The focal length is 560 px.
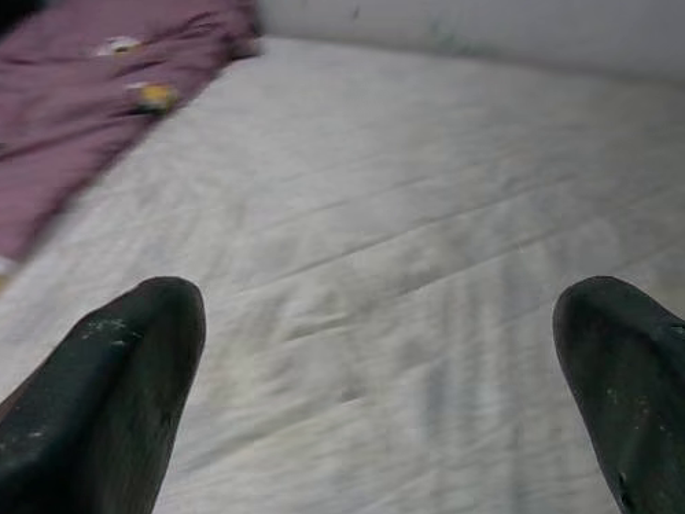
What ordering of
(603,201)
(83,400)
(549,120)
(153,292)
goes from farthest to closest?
(549,120) → (603,201) → (153,292) → (83,400)

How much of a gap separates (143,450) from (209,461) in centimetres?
42.7

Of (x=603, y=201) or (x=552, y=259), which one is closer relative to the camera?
(x=552, y=259)

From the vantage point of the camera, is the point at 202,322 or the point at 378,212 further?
the point at 378,212

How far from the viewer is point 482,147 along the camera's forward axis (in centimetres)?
91.8

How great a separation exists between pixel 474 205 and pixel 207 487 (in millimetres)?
519

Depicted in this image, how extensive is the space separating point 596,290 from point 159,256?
25.09 inches

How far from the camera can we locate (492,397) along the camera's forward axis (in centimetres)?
52.9

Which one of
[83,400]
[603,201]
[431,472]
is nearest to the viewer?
[83,400]

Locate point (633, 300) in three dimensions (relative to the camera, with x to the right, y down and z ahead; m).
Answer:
(0.045, 0.007, 0.086)

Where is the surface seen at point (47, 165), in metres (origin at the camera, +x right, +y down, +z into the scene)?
(-0.413, -0.127, 0.785)

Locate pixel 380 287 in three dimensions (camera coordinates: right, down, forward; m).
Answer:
(0.044, 0.037, 0.645)

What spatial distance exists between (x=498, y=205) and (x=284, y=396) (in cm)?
43.6

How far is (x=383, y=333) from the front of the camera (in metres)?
0.591

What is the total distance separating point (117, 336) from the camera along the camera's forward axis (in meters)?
0.073

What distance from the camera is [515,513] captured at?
0.440 m

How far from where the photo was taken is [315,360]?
557mm

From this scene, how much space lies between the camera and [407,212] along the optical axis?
0.766 metres

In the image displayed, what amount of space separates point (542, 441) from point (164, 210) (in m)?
0.538

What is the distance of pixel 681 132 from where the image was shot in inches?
39.43

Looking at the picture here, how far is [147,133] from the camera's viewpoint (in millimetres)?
911

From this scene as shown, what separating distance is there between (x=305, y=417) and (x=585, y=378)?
1.434 ft

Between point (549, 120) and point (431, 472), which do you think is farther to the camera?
point (549, 120)
